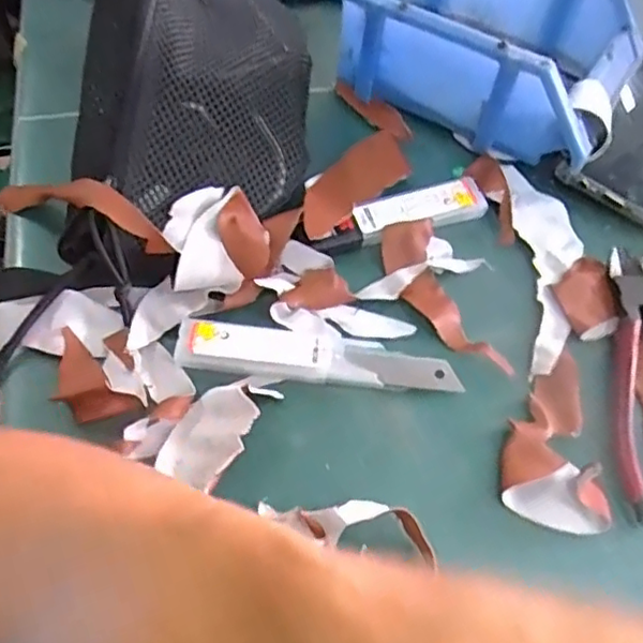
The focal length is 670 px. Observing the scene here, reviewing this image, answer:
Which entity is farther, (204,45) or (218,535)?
(204,45)

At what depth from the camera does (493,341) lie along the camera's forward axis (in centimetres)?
37.1

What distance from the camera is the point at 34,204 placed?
0.384 meters

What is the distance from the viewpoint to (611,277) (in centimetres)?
39.2

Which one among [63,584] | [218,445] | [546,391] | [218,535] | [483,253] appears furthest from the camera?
[483,253]

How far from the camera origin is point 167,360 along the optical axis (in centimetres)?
35.5

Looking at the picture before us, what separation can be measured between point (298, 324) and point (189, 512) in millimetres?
181

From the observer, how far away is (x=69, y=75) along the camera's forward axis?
1.569 feet

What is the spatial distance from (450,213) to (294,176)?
0.096 meters

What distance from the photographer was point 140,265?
14.09 inches

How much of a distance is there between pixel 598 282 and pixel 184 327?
23.3 cm

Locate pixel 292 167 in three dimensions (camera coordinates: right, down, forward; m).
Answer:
(-0.018, -0.092, 0.400)

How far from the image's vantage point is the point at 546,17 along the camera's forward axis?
47.6 centimetres

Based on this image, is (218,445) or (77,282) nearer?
(218,445)

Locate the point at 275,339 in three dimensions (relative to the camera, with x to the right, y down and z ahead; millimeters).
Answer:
(-24, 9, 353)

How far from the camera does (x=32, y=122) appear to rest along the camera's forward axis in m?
0.446

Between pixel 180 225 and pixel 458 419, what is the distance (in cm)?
17.7

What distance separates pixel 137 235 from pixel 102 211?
22 mm

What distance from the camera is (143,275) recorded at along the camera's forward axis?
1.199 ft

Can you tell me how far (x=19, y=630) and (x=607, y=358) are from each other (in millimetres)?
307

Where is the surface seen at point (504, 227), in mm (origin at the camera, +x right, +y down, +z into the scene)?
(108, -56, 411)

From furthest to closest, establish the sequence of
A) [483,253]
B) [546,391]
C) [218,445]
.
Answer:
1. [483,253]
2. [546,391]
3. [218,445]
